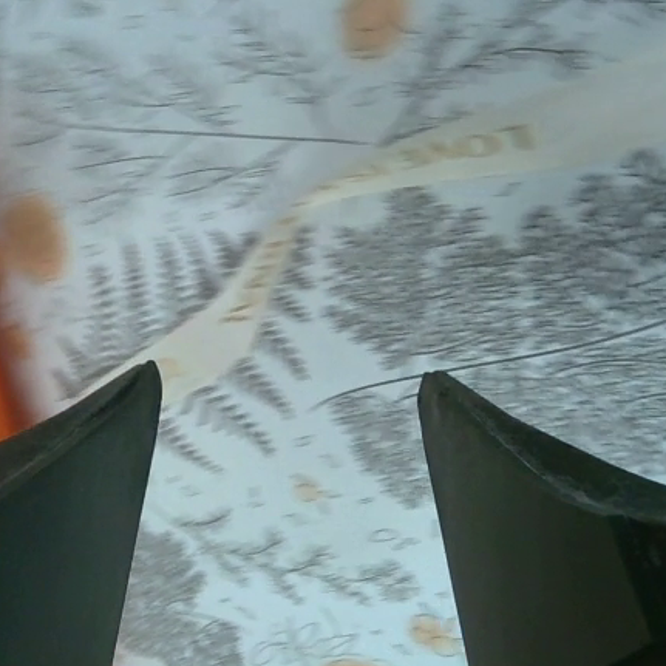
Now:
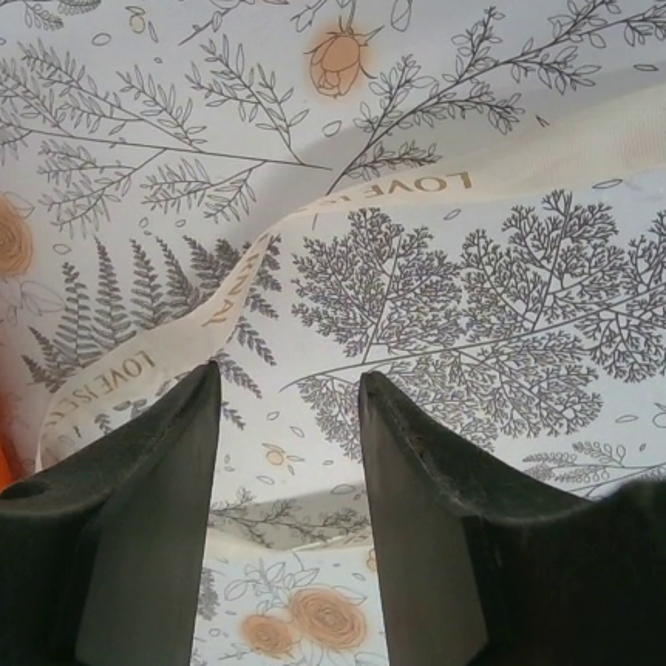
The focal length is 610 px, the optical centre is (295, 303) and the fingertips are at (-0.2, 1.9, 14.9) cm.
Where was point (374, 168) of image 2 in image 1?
[413, 137]
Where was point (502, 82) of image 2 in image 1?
[564, 21]
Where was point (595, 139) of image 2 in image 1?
out of view
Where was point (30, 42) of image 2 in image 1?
[67, 33]
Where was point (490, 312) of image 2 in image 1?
[558, 312]
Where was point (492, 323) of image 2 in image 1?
[561, 326]
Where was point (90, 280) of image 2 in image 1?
[116, 284]
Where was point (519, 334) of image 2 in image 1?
[597, 339]
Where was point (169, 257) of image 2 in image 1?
[193, 255]
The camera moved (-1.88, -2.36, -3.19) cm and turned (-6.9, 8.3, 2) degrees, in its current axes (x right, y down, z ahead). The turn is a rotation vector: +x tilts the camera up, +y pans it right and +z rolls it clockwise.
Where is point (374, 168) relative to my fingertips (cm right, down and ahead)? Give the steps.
Match in image 1: (413, 137)
Lens distortion: small
With the camera's turn undone = (413, 137) rotated by (6.9, -8.3, -2) degrees = (319, 56)
Disparity in y = 56 - 168 = -112 px
Pixels from centre = 56 - 303 = -247 px
Depth = (focal length * move down - pixels from centre * move ahead) / disparity = (610 * (-2.36) - (-247) * (-3.19)) / (-112) = (-1439.6 - 787.93) / (-112) = -2227.53 / (-112) = 19.9 cm
Right of the camera = (x - centre x) * depth / focal length = (374 - 295) * 19.9 / 610 = 2.6 cm
Down from the camera = (y - centre y) * depth / focal length = (168 - 303) * 19.9 / 610 = -4.4 cm
From the fingertips = (right, down, depth) - fingertips = (2.6, -4.4, 19.9) - (-0.2, 1.9, 14.9) = (2.8, -6.3, 5.0) cm
Between the fingers? no
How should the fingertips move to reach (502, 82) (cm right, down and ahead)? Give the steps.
Match in image 1: (564, 21)
Lens distortion: small
With the camera's turn undone = (564, 21) rotated by (6.9, -8.3, -2) degrees = (467, -64)
Disparity in y = -64 - 82 = -146 px
Pixels from centre = -64 - 303 = -367 px
Depth = (focal length * move down - pixels from centre * move ahead) / disparity = (610 * (-2.36) - (-367) * (-3.19)) / (-146) = (-1439.6 - 1170.73) / (-146) = -2610.33 / (-146) = 17.9 cm
Right of the camera = (x - centre x) * depth / focal length = (502 - 295) * 17.9 / 610 = 6.1 cm
Down from the camera = (y - centre y) * depth / focal length = (82 - 303) * 17.9 / 610 = -6.5 cm
From the fingertips = (right, down, depth) - fingertips = (6.1, -6.5, 17.9) - (-0.2, 1.9, 14.9) = (6.3, -8.4, 3.0) cm
Between the fingers? no
